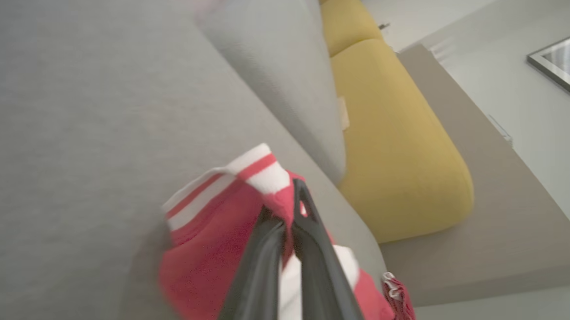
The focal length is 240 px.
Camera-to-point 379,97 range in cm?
99
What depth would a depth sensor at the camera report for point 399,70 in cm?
110
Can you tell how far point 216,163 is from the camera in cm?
22
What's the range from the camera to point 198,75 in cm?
25
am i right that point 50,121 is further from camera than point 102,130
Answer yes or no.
No.
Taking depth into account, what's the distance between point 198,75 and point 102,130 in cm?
13
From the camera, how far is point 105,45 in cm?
17
